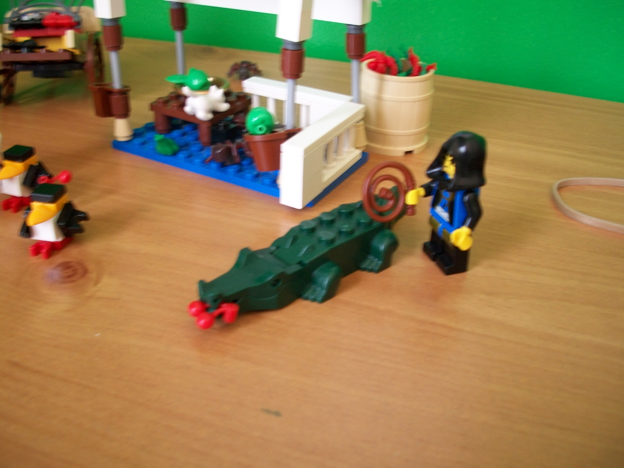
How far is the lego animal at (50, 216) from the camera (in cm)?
19.7
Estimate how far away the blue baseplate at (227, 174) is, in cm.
26.4
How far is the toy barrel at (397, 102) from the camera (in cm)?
27.3
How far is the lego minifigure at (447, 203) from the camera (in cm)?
19.2
